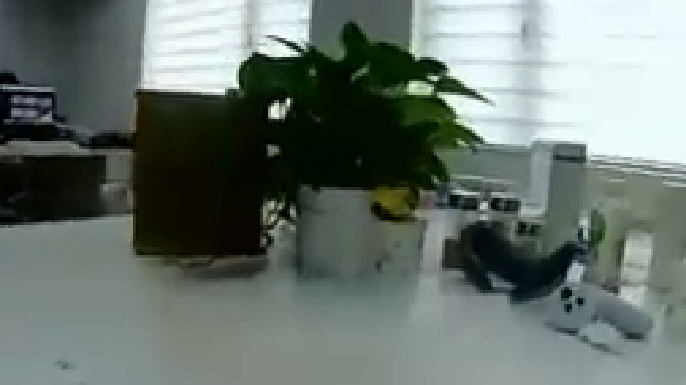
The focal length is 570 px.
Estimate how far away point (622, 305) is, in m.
0.592
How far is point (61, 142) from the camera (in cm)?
305.1
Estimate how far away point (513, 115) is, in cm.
233.9
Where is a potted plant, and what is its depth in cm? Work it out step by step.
Pixel: (361, 123)
Endpoints: (267, 173), (468, 127)
Span in pixels = sqrt((468 - 267)^2 + (173 - 127)^2) = 206 px
Real span: about 30.5 cm
Distance = focal length * real span / span in pixels = 570 * 30.5 / 206 = 84.4 cm
